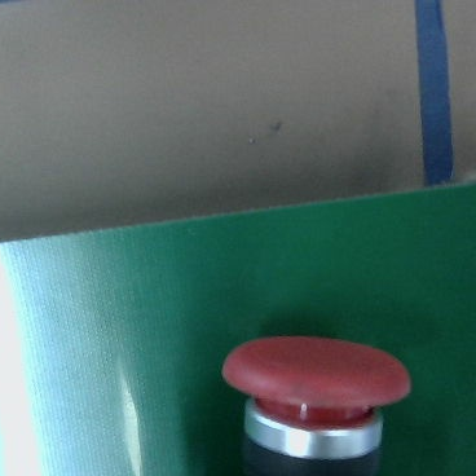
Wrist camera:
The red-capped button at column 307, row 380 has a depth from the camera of 131 millimetres.
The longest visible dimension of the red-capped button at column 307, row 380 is 42 millimetres.
